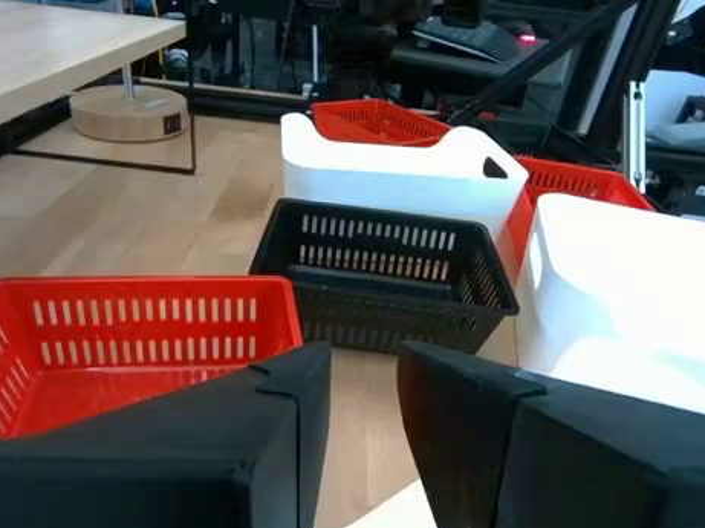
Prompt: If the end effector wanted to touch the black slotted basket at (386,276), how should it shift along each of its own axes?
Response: Right by 4.3 cm, then down by 8.2 cm, then forward by 29.2 cm.

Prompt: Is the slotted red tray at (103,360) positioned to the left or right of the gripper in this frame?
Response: Left.

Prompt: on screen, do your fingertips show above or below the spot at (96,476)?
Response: Above.

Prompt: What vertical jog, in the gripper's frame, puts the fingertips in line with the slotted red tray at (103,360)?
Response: Down by 9.4 cm.

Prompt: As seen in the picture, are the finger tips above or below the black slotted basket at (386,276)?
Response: Below.

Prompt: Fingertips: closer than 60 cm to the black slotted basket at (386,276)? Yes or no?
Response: Yes.

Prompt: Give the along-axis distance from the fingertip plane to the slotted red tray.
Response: 17.1 cm.

